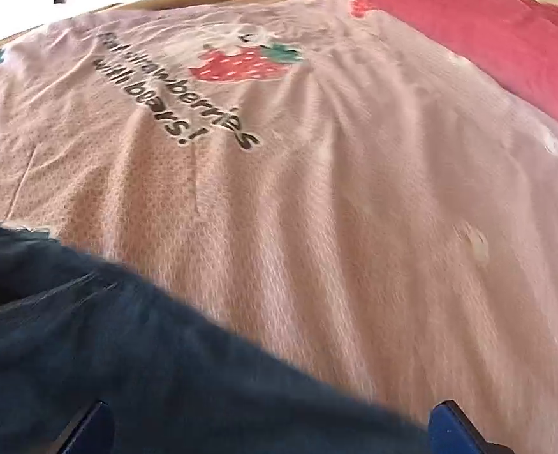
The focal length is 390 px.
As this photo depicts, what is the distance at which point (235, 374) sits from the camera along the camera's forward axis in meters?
0.129

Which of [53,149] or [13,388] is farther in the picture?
[53,149]

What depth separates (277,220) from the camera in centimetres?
20.3

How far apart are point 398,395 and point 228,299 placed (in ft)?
0.276

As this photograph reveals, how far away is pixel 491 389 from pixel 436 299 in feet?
0.175

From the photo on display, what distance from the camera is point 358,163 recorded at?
24.7 centimetres

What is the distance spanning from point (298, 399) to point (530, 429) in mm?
120

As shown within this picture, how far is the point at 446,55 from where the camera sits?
391mm

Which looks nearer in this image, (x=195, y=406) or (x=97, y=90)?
(x=195, y=406)

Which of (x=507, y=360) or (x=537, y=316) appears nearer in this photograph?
(x=507, y=360)

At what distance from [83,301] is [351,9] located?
50.5 centimetres

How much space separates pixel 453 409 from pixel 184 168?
189 millimetres

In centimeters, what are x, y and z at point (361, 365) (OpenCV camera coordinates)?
(3.5, 5.7, 15.3)

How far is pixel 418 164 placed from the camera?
25.7 cm

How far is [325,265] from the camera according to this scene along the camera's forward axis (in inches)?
7.32

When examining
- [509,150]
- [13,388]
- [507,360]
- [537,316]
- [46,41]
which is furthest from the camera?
[46,41]

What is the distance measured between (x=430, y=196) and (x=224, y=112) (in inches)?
6.01

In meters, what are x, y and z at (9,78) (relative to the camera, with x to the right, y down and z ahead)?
(-0.248, -0.153, 0.285)

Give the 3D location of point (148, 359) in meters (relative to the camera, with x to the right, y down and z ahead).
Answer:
(-0.046, 0.045, 0.126)

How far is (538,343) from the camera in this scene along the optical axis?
0.173m

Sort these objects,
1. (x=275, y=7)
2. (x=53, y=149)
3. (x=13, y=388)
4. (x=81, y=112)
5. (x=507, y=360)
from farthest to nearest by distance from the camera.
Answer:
(x=275, y=7), (x=81, y=112), (x=53, y=149), (x=507, y=360), (x=13, y=388)

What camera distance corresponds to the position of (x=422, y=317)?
0.574ft

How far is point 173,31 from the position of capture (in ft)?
1.294
